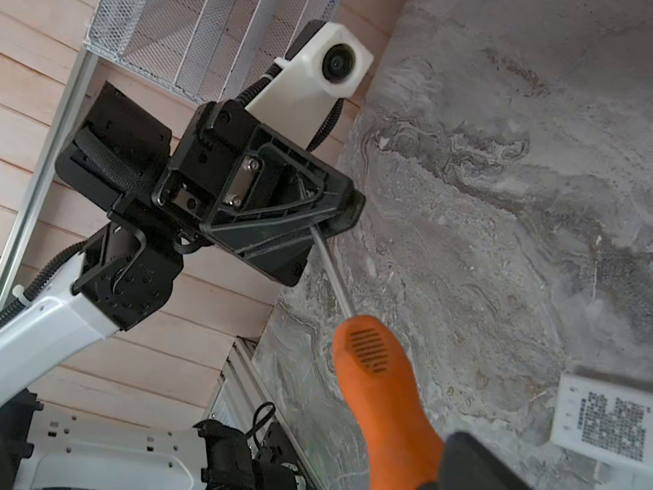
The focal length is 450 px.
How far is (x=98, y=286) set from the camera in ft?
1.018

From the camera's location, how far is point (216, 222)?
0.228 metres

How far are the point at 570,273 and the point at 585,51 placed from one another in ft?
0.670

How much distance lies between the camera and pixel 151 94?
0.663m

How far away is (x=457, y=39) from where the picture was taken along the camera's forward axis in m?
0.626

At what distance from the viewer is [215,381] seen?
870mm

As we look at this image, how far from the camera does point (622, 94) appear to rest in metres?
0.439

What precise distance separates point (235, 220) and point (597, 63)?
399 mm

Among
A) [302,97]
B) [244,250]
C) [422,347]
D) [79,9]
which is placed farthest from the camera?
[79,9]

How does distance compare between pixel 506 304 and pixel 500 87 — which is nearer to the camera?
pixel 506 304

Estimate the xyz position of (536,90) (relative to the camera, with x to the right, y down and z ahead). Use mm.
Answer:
(203, -149, 506)

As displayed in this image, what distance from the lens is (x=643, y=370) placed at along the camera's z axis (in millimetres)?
372

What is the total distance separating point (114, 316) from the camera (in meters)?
0.331

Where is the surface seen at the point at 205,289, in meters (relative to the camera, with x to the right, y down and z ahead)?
(-0.229, 0.077, 0.806)

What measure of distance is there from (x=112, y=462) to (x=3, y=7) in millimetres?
589

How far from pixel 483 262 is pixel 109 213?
361mm

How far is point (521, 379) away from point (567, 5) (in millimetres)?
352

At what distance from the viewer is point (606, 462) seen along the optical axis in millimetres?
355

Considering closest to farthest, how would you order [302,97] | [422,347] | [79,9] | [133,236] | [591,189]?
[302,97]
[133,236]
[591,189]
[422,347]
[79,9]

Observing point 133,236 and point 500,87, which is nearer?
point 133,236

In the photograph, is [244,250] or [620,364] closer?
[244,250]

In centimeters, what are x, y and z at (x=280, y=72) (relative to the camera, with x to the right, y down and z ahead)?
(-3.0, -10.0, 27.1)

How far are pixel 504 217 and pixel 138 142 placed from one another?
36.3 cm
